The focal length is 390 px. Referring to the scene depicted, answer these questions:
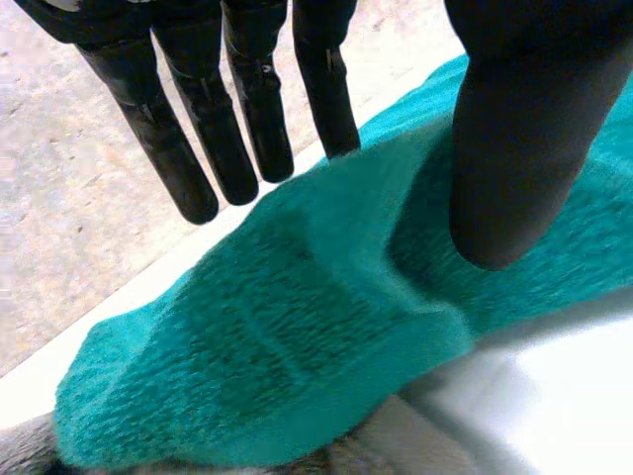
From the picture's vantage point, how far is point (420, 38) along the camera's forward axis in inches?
30.54

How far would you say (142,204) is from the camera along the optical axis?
565 millimetres

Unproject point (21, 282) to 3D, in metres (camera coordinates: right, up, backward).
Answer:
(-0.385, -0.054, -0.500)

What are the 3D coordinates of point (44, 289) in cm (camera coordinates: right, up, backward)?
(-36.5, -6.5, -51.4)

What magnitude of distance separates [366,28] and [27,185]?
603mm

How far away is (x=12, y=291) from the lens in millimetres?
496

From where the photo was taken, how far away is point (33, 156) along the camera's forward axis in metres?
0.492

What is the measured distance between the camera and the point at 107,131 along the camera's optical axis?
1.741ft

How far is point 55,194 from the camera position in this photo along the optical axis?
51.0cm

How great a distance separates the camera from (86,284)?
1.771 feet

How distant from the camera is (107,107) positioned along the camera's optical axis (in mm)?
528

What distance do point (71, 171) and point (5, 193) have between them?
78 mm

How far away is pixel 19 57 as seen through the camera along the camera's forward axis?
1.560 ft

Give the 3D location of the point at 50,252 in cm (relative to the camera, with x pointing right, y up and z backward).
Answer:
(-35.6, -1.6, -51.4)

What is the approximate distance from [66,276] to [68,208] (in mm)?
93

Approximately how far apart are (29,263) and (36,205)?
0.077m

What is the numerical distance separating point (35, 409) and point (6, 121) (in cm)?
34.5

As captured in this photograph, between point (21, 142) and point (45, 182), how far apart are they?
55mm
